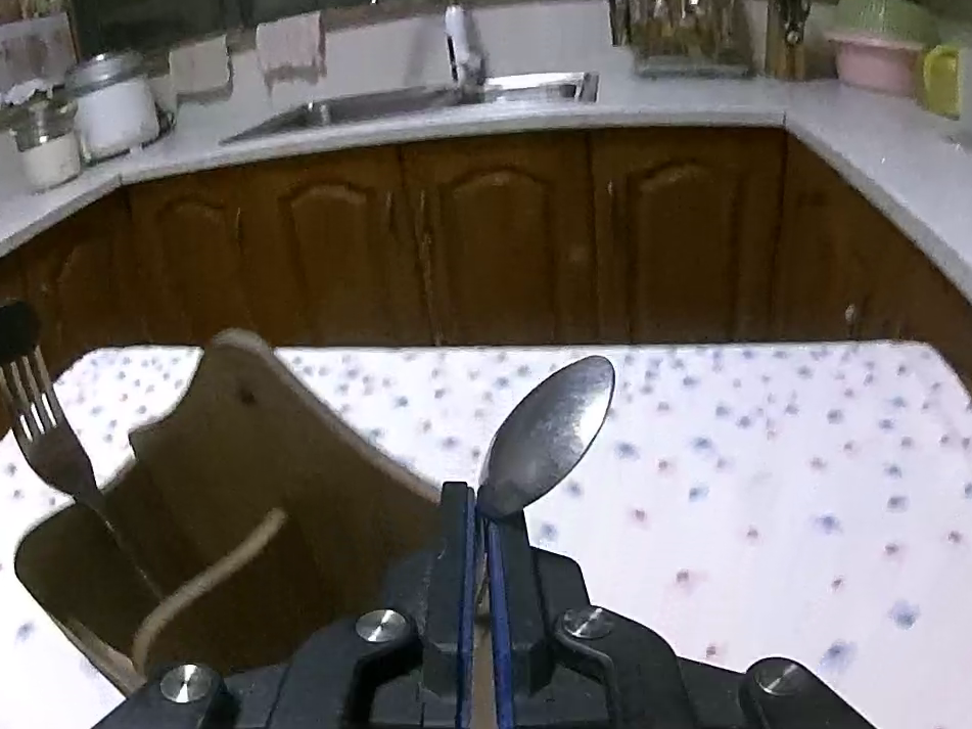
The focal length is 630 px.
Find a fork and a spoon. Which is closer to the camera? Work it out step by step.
Fork: pixel (46, 440), depth ≈ 16.4 cm
Spoon: pixel (551, 426), depth ≈ 11.9 cm
Compare the depths: 11.9 < 16.4
Closer: spoon
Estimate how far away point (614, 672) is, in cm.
7.0
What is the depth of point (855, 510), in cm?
28.3
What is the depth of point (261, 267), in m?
1.326
